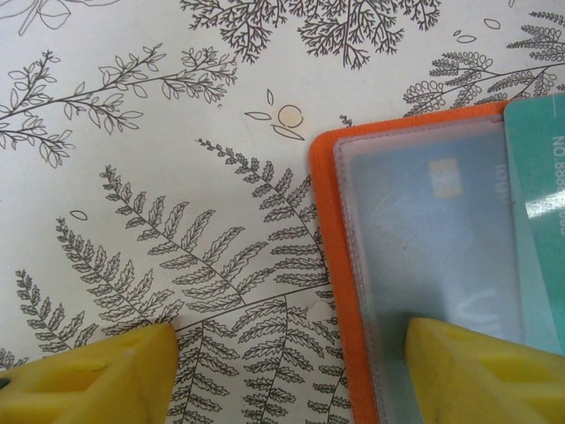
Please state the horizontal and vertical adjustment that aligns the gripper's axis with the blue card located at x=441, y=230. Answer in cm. right 4.3cm, up 2.5cm
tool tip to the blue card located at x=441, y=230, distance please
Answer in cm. 5.2cm
